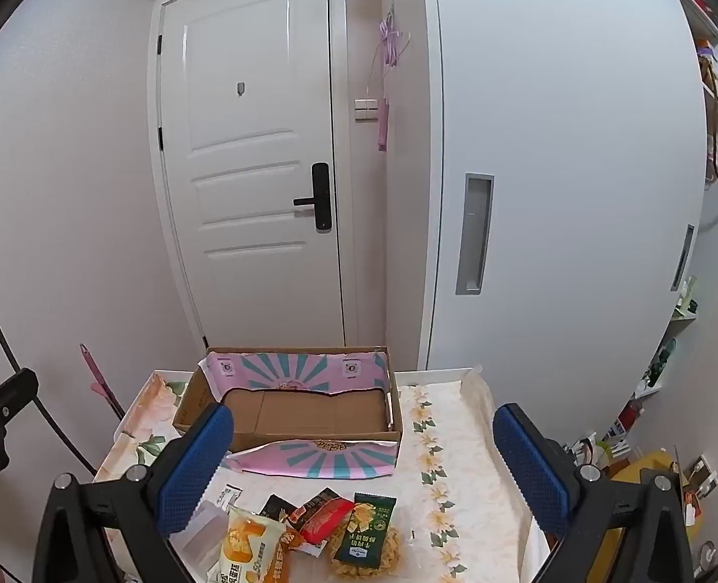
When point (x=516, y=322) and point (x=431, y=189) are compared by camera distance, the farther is point (x=516, y=322).
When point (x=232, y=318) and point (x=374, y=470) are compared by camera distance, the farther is point (x=232, y=318).
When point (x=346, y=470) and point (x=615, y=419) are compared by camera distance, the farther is point (x=615, y=419).
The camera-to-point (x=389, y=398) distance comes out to 40.6 cm.
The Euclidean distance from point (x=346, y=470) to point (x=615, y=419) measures 100.6 cm.
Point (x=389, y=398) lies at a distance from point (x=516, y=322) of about 29.0 cm.
